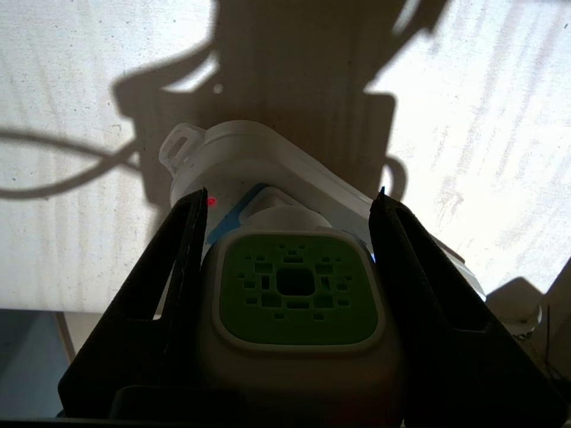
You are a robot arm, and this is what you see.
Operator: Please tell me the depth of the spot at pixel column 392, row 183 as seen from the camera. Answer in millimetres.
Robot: 206 mm.
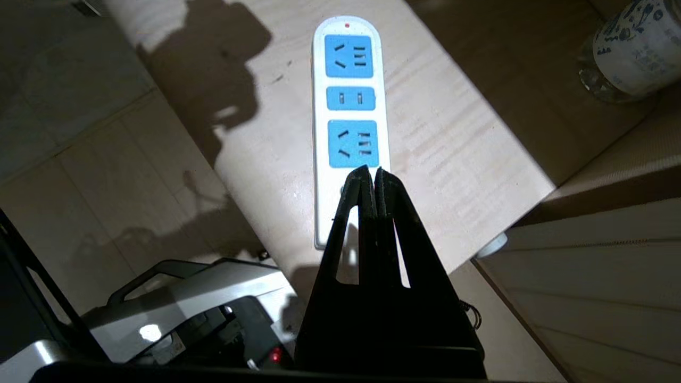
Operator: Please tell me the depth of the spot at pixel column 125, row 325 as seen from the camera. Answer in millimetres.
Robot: 678 mm.
